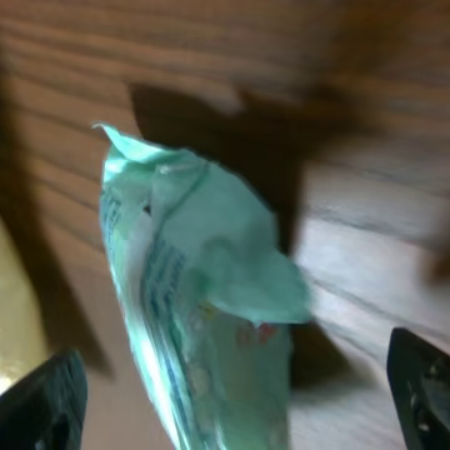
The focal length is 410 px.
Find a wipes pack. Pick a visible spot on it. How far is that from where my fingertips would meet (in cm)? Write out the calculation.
Where the fingertips would meet: pixel (223, 372), depth: about 9.5 cm
Wipes pack: pixel (211, 291), depth: about 9.3 cm
Ahead = object depth - fingertip depth = 9.3 - 9.5 = -0.2 cm
Right of the fingertips: about -0.3 cm
Down from the fingertips: about -1.9 cm
Distance = sqrt(ahead^2 + right^2 + down^2) = sqrt((-0.2)^2 + (-0.3)^2 + (-1.9)^2) = 1.9 cm
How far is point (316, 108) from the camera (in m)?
0.10
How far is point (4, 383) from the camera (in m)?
0.17
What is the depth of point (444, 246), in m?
0.10
